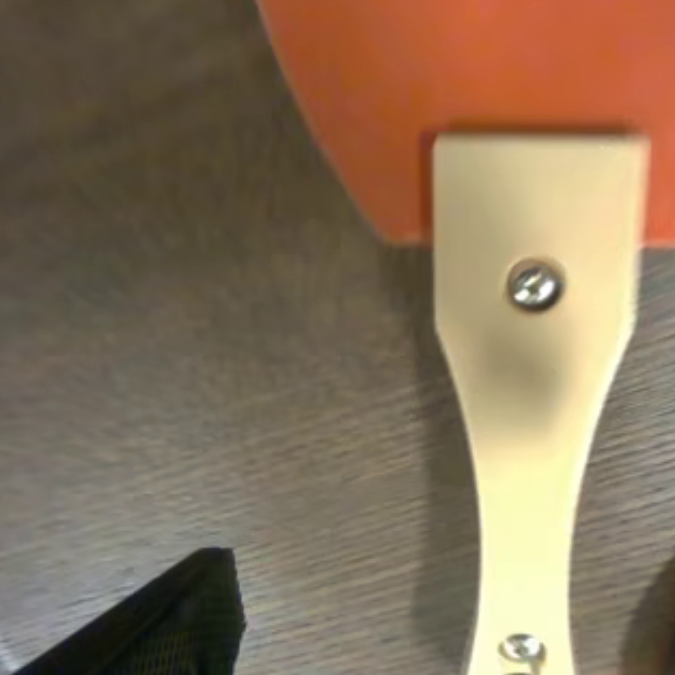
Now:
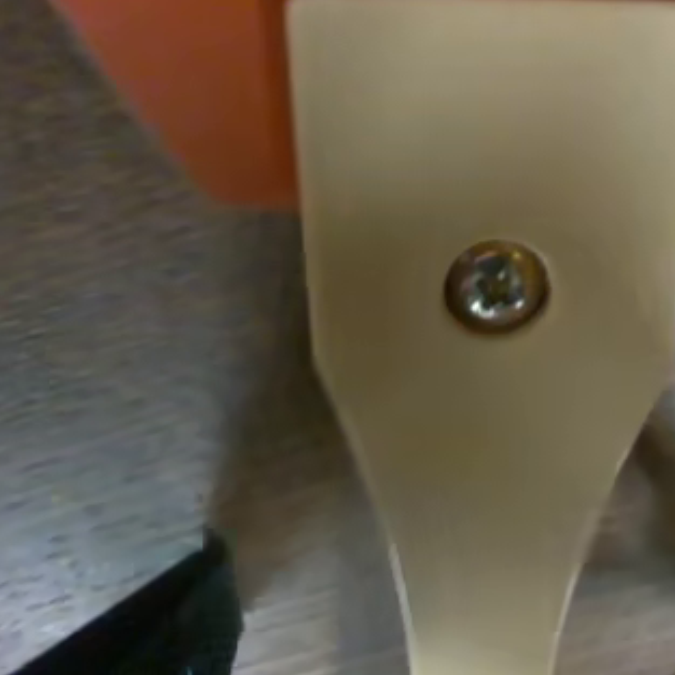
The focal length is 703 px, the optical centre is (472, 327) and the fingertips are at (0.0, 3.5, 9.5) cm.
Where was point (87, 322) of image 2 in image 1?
[292, 314]
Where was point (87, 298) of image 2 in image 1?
[294, 300]
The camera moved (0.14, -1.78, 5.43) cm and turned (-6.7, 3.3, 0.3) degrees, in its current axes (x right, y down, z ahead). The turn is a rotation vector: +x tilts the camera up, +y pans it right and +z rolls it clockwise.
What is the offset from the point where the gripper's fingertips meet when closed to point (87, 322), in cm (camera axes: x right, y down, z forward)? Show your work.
In image 1: (292, 314)
Lens distortion: small
With the camera's turn undone = (292, 314) rotated by (6.7, -3.3, -0.3) degrees = (246, 231)
Parallax in x = 246 - 87 = 159 px
Pixels from centre = 246 - 472 = -226 px
Depth = (focal length × move right - pixels from centre × move ahead) / parallax = (703 × 0.14 - (-226) × 5.43) / 159 = (98.42 - (-1227.18)) / 159 = 1325.6 / 159 = 8.3 cm
Right of the camera = (x - centre x) × depth / focal length = (87 - 472) × 8.3 / 703 = -4.5 cm
Down from the camera = (y - centre y) × depth / focal length = (322 - 327) × 8.3 / 703 = -0.1 cm
From the fingertips = (right, down, depth) - fingertips = (-4.5, -0.1, 8.3) - (0.0, 3.5, 9.5) = (-4.5, -3.6, -1.2) cm
Would closing now pinch that exact spot? no
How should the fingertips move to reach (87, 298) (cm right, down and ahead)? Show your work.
In image 1: (294, 300)
Lens distortion: small
With the camera's turn undone = (294, 300) rotated by (6.7, -3.3, -0.3) degrees = (247, 217)
Parallax in x = 247 - 87 = 160 px
Pixels from centre = 247 - 472 = -225 px
Depth = (focal length × move right - pixels from centre × move ahead) / parallax = (703 × 0.14 - (-225) × 5.43) / 160 = (98.42 - (-1221.75)) / 160 = 1320.17 / 160 = 8.3 cm
Right of the camera = (x - centre x) × depth / focal length = (87 - 472) × 8.3 / 703 = -4.5 cm
Down from the camera = (y - centre y) × depth / focal length = (298 - 327) × 8.3 / 703 = -0.3 cm
From the fingertips = (right, down, depth) - fingertips = (-4.5, -0.3, 8.3) - (0.0, 3.5, 9.5) = (-4.5, -3.8, -1.2) cm
Would closing now pinch that exact spot? no
